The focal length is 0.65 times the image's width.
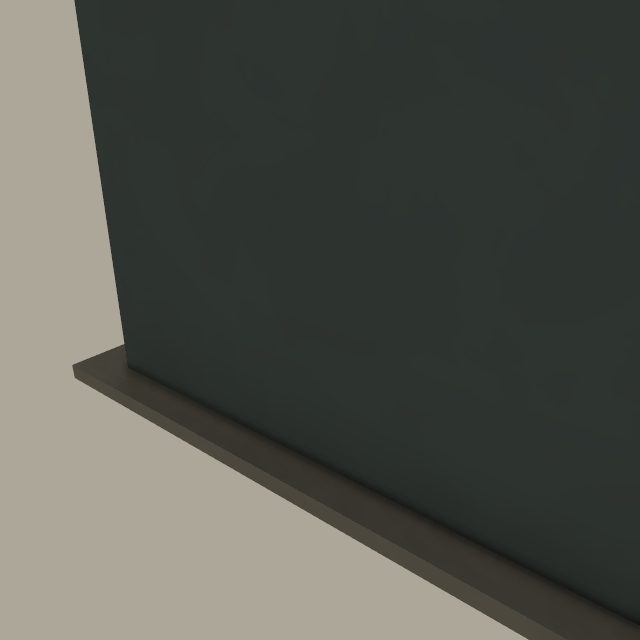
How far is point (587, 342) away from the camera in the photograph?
25.26 inches

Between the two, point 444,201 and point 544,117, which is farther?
point 444,201

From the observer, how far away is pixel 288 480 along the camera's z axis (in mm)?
995

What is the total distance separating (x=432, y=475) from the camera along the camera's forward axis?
876mm

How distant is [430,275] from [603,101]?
0.331m

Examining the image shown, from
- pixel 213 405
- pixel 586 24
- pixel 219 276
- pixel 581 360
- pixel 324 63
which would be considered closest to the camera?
pixel 586 24

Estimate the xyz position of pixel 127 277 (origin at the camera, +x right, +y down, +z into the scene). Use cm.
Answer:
(-56.4, -12.4, 123.8)

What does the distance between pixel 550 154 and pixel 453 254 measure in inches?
7.69

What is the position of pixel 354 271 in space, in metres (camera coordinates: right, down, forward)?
(0.067, -0.094, 0.821)

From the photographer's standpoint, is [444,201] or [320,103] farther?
[320,103]

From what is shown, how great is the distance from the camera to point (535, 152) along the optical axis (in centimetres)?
60.0

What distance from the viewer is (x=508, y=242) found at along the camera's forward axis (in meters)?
0.656

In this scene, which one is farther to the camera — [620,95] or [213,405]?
[213,405]

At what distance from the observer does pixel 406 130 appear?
685mm

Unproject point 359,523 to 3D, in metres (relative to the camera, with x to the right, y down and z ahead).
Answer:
(0.084, 0.432, 0.898)

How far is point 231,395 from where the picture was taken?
115.2cm

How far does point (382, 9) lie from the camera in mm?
647

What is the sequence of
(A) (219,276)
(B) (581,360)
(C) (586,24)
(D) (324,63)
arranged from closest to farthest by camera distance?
(C) (586,24) → (B) (581,360) → (D) (324,63) → (A) (219,276)

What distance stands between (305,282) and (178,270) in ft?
1.319

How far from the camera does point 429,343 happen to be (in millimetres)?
784

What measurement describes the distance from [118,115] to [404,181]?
764 millimetres

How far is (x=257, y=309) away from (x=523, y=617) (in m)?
0.787

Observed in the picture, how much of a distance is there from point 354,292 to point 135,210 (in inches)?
26.29
